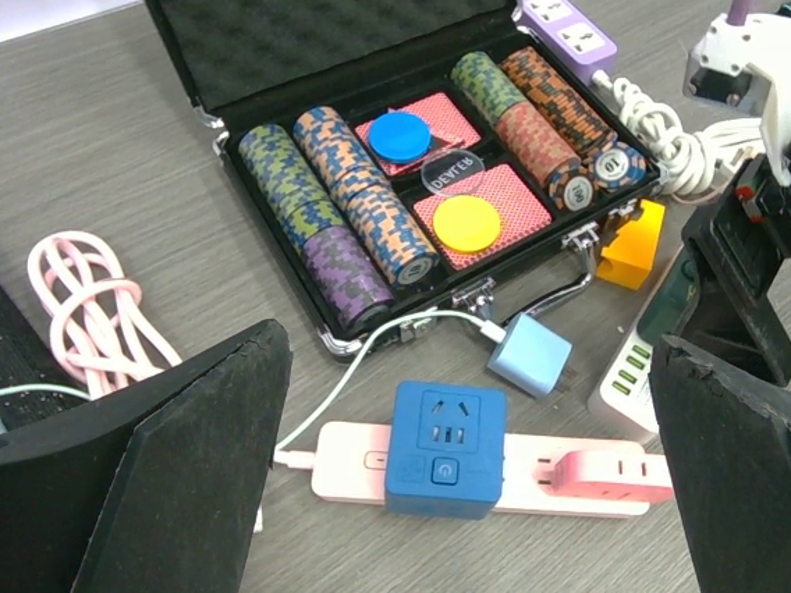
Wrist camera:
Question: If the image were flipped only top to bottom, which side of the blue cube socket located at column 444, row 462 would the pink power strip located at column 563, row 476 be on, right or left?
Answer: right

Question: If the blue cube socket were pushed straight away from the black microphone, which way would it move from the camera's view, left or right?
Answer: right

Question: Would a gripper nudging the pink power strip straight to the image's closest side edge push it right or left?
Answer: right

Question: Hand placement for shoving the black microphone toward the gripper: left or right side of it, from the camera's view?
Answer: left

